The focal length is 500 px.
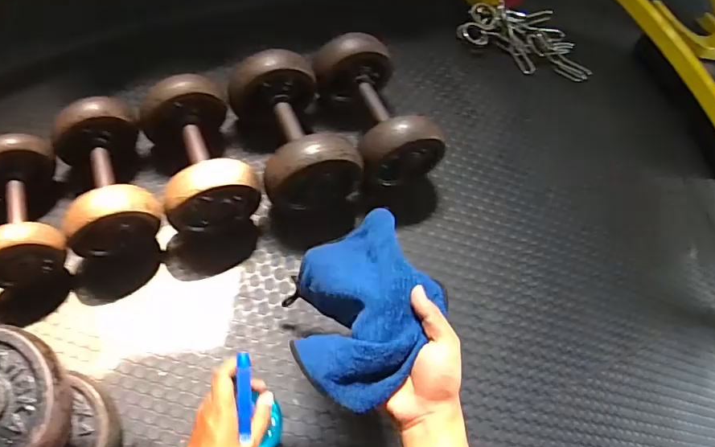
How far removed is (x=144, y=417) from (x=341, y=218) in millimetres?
418

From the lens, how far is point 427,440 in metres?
0.408

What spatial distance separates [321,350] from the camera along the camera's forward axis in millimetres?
444

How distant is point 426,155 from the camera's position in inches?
29.91

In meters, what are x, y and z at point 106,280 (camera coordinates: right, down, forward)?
(-0.365, 0.080, 0.657)

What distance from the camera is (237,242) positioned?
28.20 inches

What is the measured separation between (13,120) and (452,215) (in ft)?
2.930

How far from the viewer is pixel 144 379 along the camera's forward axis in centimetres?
61.2

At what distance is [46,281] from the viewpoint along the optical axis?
61.9 centimetres

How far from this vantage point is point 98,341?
24.72 inches

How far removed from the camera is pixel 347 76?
2.675 feet

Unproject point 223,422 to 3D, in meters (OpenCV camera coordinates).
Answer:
(-0.131, 0.203, 0.462)

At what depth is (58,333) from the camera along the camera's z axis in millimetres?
618

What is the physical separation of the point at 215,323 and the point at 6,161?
407 millimetres

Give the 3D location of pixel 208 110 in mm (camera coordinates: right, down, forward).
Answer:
(-226, -181, 743)
